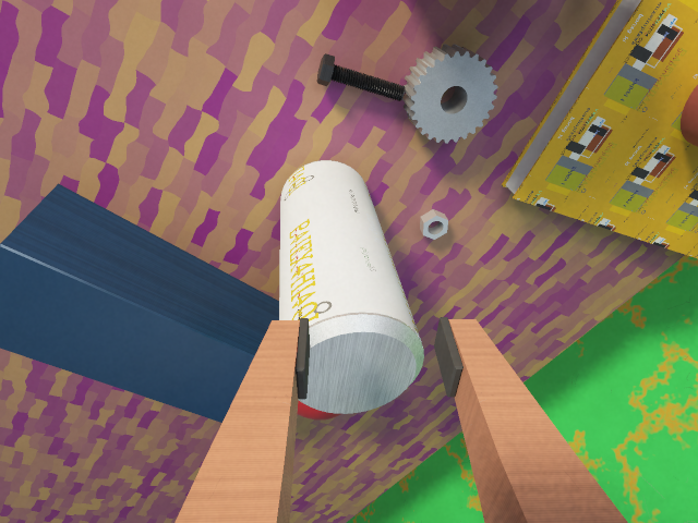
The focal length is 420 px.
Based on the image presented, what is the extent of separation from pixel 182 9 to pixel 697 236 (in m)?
0.347

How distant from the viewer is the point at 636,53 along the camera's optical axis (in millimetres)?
209

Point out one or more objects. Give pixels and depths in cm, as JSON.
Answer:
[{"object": "nut", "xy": [436, 229], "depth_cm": 27.5}, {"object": "can", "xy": [344, 291], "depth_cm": 14.5}, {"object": "gear", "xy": [460, 102], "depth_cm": 21.7}, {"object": "bolt", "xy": [357, 80], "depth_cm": 20.8}, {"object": "box", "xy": [127, 307], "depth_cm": 21.0}, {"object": "book", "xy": [623, 131], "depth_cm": 23.4}]

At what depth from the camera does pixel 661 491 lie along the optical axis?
0.457m

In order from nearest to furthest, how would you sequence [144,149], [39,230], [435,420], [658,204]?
[39,230] → [144,149] → [658,204] → [435,420]

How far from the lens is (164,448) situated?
0.389 meters

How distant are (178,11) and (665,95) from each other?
0.251 m

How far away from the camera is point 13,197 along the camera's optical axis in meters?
0.231

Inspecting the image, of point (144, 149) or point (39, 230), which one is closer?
point (39, 230)

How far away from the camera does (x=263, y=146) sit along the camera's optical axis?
0.759ft

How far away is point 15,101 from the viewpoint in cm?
20.3

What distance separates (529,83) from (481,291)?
0.495ft

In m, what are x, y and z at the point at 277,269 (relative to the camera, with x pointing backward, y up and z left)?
(-0.283, -0.006, 0.048)

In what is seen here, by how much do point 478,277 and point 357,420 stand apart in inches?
7.47

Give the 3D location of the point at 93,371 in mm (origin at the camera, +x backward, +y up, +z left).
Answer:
(-234, -61, 143)

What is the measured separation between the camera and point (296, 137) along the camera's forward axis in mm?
231

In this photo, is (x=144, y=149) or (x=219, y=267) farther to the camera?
(x=219, y=267)

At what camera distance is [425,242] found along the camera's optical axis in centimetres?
28.5
